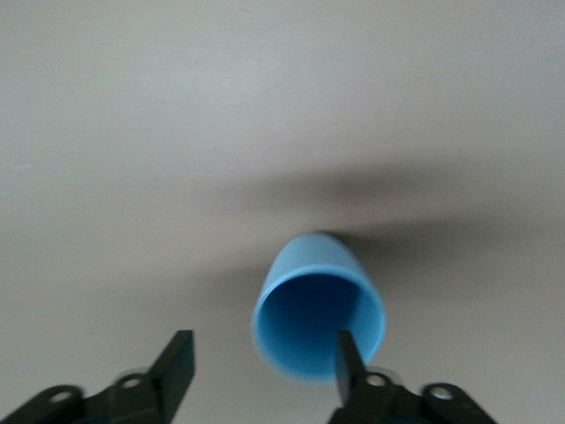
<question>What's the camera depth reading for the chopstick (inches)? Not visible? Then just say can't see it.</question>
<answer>can't see it</answer>
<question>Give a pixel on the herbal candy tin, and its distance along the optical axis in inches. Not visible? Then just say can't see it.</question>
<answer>can't see it</answer>
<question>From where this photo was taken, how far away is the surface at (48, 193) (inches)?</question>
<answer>11.3</answer>
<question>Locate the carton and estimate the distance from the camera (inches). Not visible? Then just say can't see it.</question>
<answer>can't see it</answer>
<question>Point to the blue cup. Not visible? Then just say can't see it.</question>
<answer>(320, 306)</answer>
